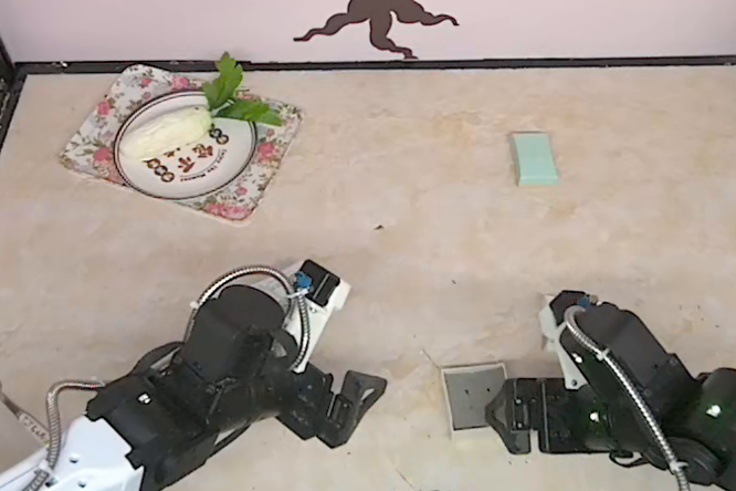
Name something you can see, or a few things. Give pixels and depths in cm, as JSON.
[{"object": "floral round plate", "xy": [172, 146], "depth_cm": 109.7}, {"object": "floral square tray", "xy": [156, 132], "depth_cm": 108.2}]
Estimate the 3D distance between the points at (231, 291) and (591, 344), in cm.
29.0
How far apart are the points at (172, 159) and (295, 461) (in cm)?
44.5
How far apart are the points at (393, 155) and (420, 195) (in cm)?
8.4
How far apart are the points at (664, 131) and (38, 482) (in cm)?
94.9
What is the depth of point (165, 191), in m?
1.057
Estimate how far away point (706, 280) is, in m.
1.004
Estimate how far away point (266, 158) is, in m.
1.114
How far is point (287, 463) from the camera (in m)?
0.859
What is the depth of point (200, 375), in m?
0.618
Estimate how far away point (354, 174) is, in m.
1.104
